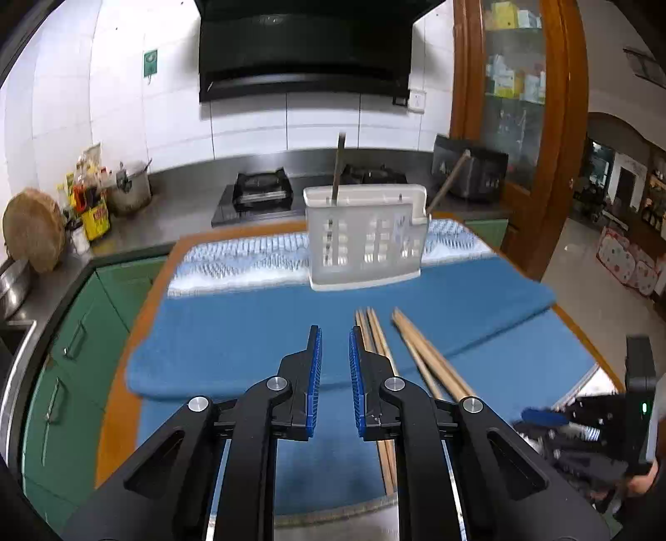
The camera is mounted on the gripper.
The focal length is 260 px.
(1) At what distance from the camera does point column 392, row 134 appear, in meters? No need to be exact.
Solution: That's 1.10 meters.
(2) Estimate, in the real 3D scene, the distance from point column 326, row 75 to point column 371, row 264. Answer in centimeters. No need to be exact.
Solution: It comes to 90 centimeters.
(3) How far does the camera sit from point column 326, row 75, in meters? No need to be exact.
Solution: Close to 0.83 meters.
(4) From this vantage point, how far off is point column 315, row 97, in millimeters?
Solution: About 924 millimeters.
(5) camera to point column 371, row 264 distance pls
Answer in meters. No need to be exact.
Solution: 0.39 meters or so.
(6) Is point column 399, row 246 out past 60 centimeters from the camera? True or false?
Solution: False
